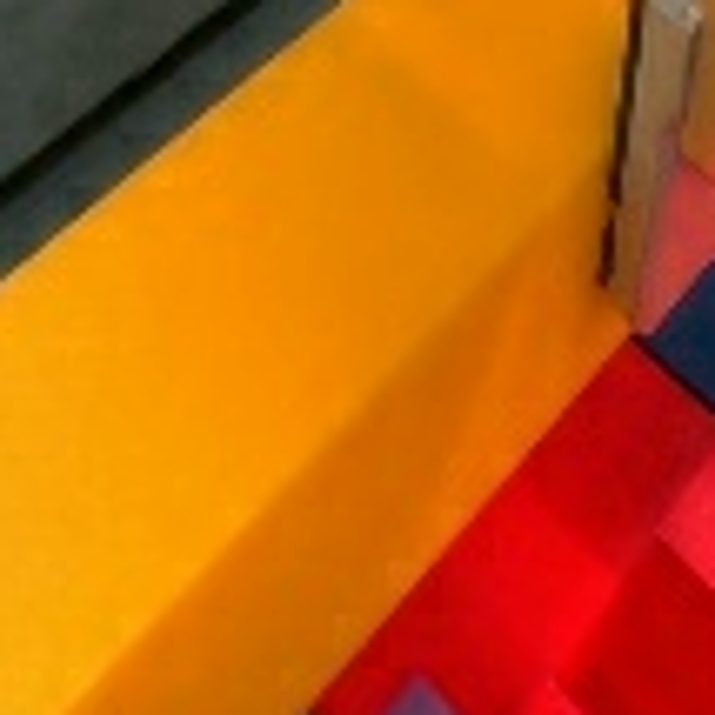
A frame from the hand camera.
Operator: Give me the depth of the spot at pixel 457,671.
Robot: approximately 214 mm
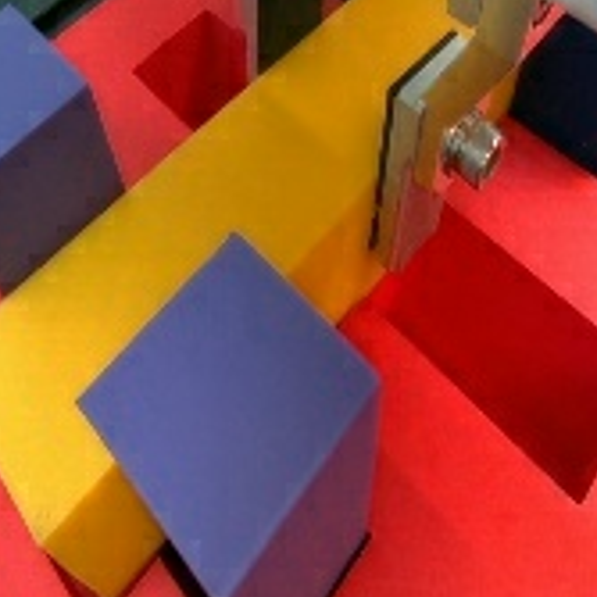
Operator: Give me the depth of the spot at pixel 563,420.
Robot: approximately 164 mm
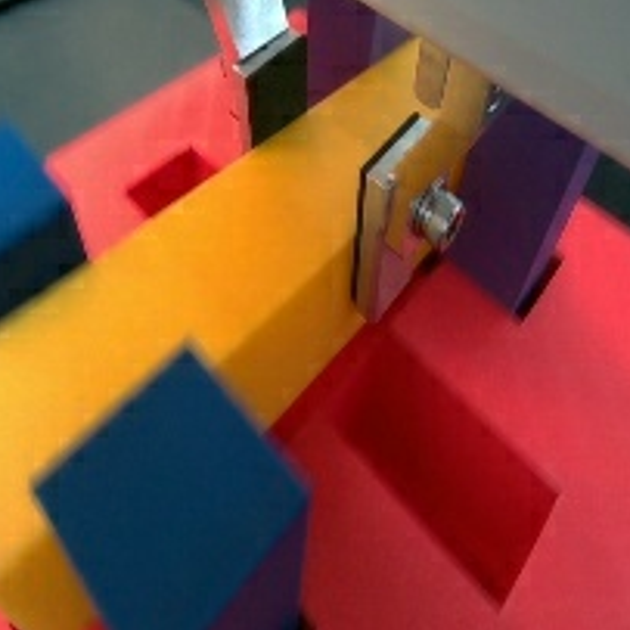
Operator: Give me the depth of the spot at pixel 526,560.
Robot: approximately 125 mm
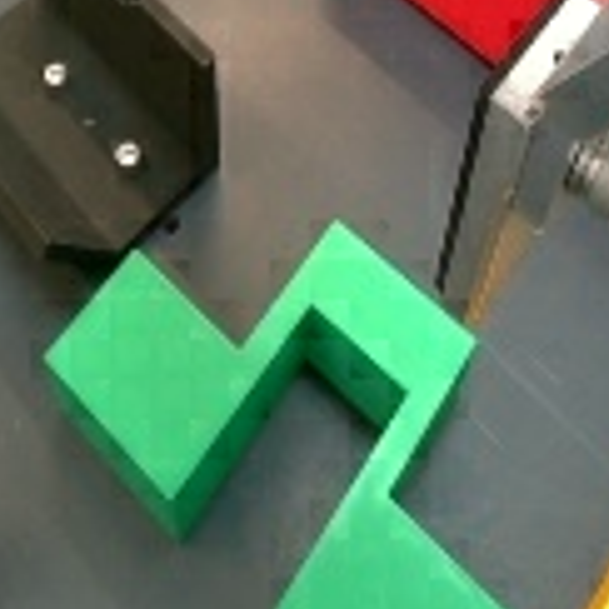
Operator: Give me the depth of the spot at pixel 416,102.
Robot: approximately 357 mm
